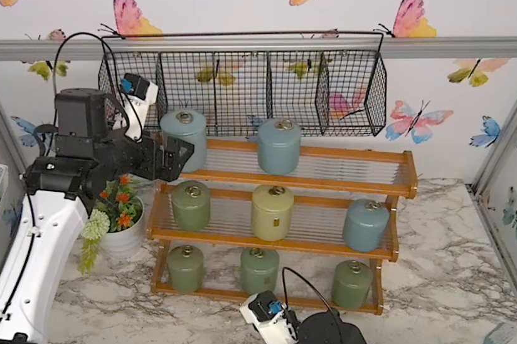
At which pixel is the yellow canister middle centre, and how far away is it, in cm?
(271, 203), 88.1 cm
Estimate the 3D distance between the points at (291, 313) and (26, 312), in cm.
37.8
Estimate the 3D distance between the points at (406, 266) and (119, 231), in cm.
65.1
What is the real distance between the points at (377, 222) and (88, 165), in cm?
53.5
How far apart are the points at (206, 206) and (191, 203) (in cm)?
3.4
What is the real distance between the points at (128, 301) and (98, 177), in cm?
48.7
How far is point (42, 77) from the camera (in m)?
1.023
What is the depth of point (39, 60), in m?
0.993
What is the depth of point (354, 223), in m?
0.876
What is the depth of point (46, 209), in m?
0.538
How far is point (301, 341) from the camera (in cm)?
55.8
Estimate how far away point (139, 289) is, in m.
1.044
